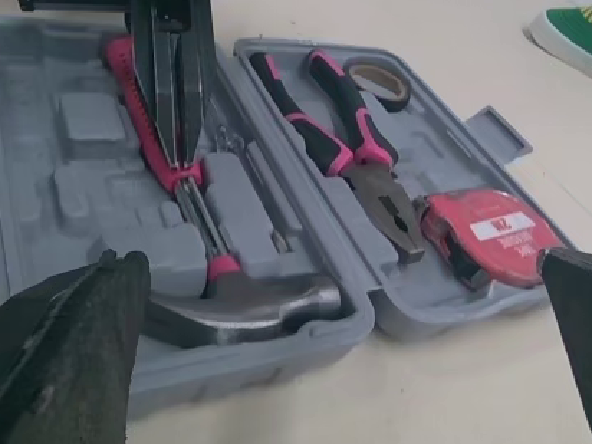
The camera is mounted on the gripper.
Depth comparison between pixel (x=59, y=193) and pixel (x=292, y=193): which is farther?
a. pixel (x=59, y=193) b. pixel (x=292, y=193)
b
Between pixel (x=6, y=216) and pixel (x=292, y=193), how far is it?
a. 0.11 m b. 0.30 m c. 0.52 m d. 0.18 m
a
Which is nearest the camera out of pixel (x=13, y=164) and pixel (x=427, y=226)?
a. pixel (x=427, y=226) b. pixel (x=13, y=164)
b
